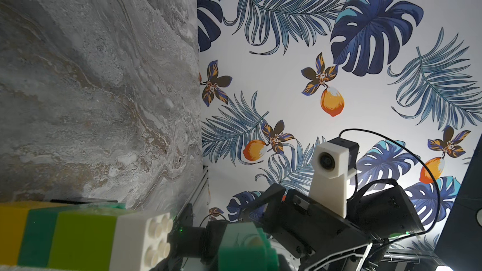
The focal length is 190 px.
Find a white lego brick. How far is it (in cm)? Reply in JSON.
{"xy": [142, 247], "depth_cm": 11.2}
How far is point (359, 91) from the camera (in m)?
0.61
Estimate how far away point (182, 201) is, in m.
0.48
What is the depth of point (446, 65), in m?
0.57
